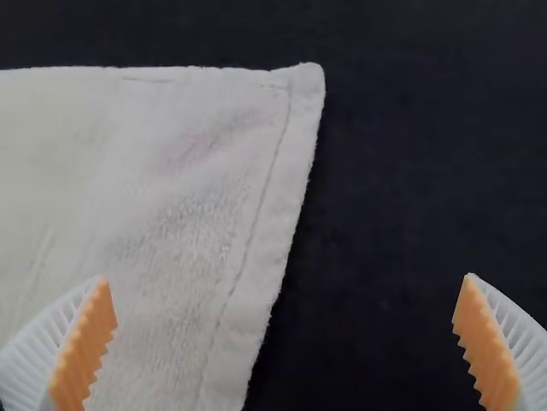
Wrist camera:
**distance camera point (x=194, y=399)
I need it in inches.**
5.3 inches

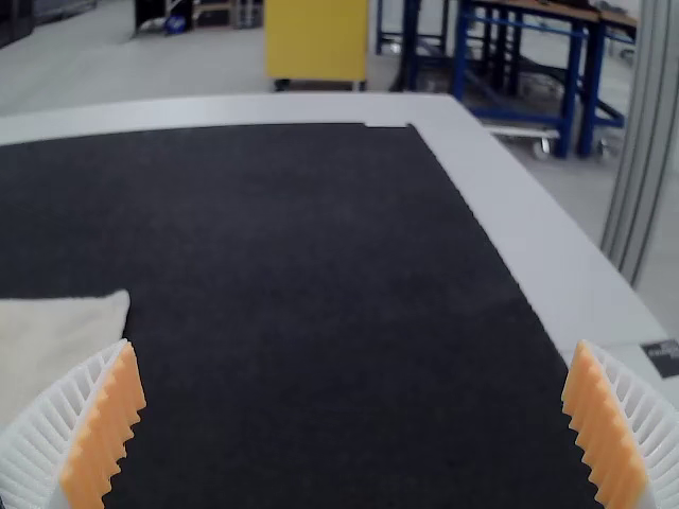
**distance camera point (x=6, y=172)
I need it in inches.**
28.7 inches

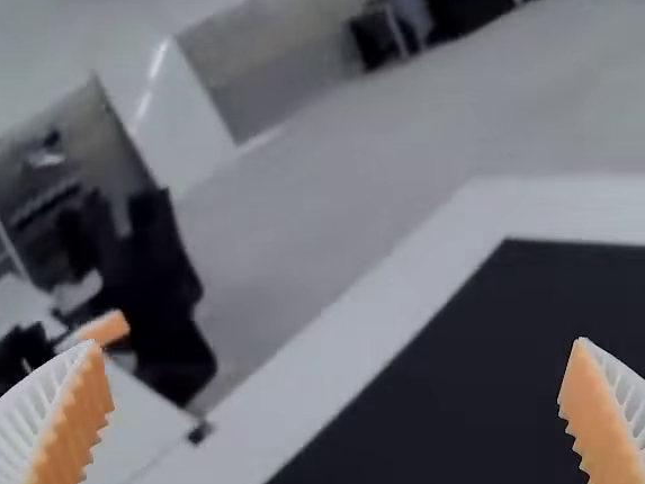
**distance camera point (x=272, y=368)
I need it in inches.**
40.7 inches

